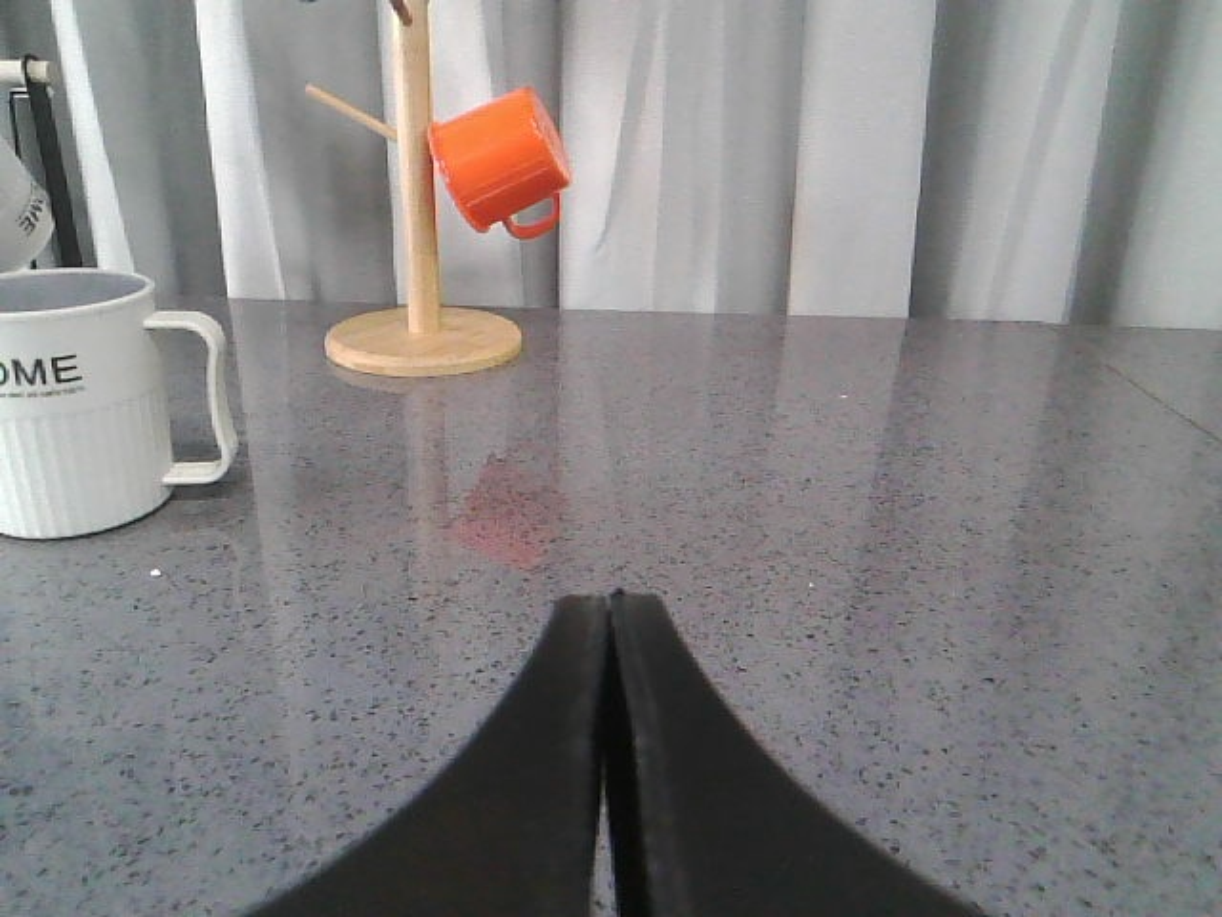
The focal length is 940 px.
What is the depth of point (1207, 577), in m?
0.385
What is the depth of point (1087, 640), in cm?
34.1
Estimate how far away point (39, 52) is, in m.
0.720
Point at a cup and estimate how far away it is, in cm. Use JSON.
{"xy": [86, 402], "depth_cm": 37.8}
